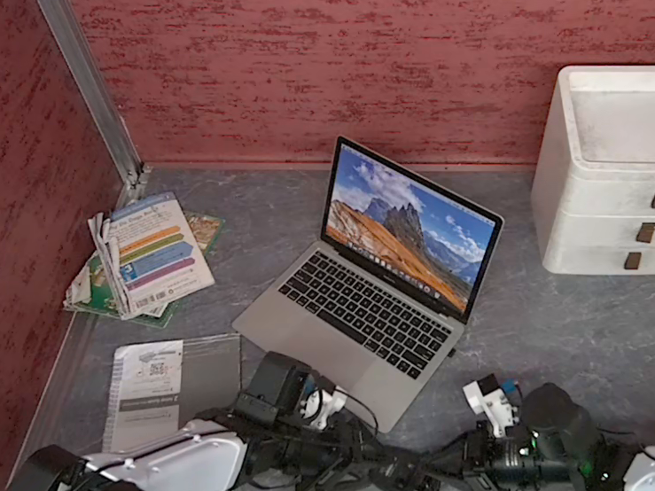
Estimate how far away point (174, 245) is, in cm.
109.3
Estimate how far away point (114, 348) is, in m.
0.964
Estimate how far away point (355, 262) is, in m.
1.071
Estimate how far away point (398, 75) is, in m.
1.106
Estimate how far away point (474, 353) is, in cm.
98.8
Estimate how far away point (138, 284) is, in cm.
104.7
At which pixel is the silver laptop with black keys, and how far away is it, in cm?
(401, 262), 102.3 cm
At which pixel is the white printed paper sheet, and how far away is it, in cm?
(144, 405), 91.6 cm
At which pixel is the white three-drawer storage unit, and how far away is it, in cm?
(635, 170), 89.6 cm
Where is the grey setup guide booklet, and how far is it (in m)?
(210, 367), 0.956 m
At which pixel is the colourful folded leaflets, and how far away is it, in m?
(147, 255), 1.082 m
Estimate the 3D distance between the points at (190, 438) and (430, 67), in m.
0.730
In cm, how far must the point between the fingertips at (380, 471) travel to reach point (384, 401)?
10.9
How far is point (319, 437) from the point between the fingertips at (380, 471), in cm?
11.4
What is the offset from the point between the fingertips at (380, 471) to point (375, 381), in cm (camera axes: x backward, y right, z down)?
-11.0, -1.3, -9.1
